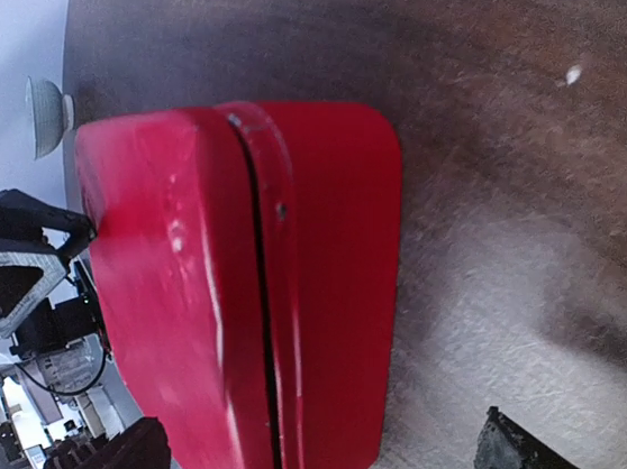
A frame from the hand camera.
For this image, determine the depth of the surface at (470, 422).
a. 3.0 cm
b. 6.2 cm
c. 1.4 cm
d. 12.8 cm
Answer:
d
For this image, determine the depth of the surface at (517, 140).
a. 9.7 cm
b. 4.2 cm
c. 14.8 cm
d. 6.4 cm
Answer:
a
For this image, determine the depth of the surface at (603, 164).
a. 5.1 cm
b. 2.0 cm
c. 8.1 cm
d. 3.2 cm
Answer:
c
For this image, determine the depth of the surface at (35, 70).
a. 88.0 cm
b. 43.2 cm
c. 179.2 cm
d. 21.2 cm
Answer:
b
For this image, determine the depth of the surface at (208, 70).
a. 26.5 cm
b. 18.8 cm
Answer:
b
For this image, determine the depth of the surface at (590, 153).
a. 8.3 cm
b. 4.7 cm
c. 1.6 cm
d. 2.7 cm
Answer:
a
